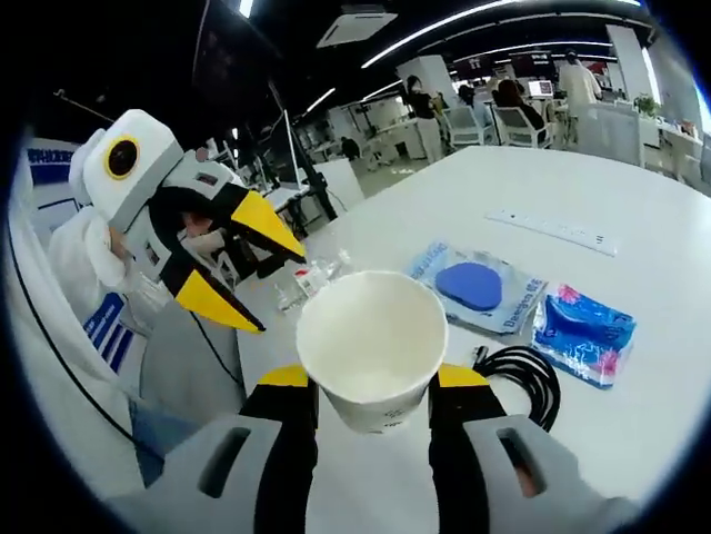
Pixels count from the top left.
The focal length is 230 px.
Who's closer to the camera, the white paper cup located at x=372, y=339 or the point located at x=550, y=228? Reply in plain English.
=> Should be the white paper cup.
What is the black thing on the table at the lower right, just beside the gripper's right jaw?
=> It is a coiled black cable.
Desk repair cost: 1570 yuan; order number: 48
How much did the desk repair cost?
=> The desk repair cost 1570 yuan.
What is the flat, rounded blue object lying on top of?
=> A blue and white packet
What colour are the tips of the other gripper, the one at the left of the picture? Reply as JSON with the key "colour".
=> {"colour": "yellow"}
